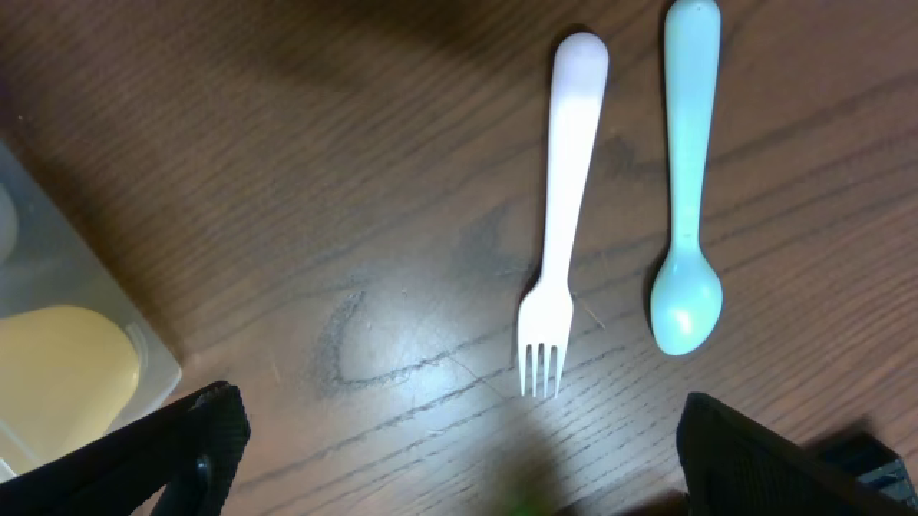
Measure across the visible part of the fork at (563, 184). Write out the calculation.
True size: about 16.7 cm
Opposite edges: (533, 396), (585, 32)
Size in pixels = sqrt((585 - 533)^2 + (396 - 32)^2) = 368 px
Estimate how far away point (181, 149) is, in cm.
19.9
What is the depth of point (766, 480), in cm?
6.6
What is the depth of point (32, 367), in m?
0.17
